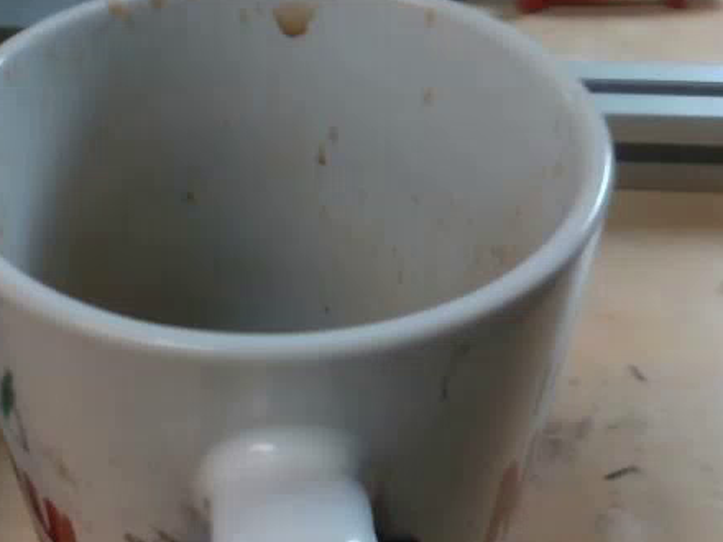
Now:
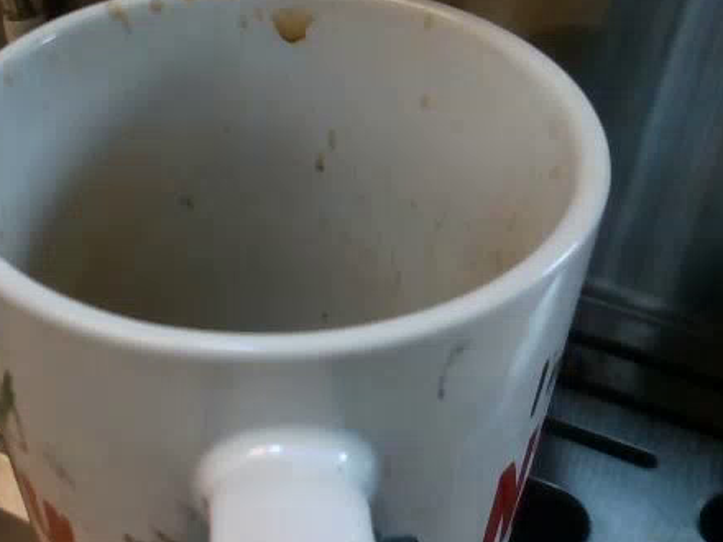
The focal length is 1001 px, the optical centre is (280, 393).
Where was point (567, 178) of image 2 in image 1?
moved
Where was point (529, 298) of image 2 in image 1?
moved
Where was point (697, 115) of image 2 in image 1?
out of view
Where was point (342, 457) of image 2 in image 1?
moved
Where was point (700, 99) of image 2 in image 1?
out of view
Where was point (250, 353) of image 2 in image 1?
moved
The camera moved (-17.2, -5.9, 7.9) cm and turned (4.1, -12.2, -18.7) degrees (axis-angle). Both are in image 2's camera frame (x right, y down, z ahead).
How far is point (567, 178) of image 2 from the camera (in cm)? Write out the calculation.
In image 1: it moved, so can't triangulate
Depth ≈ 12.6 cm
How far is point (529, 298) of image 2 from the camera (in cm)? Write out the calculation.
In image 1: it moved, so can't triangulate
Depth ≈ 10.5 cm
